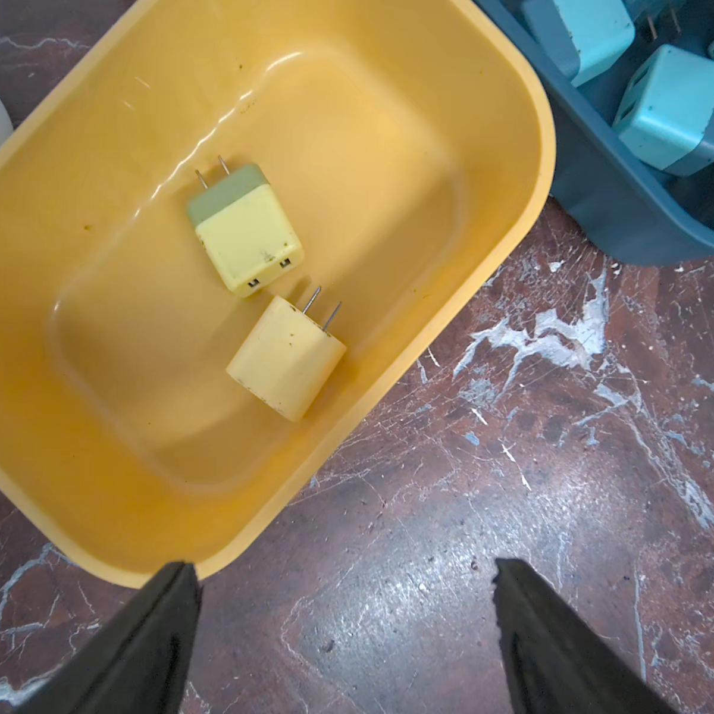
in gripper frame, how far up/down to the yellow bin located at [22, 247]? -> Move 4.8 centimetres up.
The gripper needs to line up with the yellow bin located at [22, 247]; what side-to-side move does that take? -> 14.2 centimetres left, roughly.
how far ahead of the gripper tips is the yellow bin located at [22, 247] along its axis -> It's 11.5 centimetres.
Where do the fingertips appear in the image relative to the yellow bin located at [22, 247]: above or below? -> The fingertips appear below the yellow bin located at [22, 247] in the image.
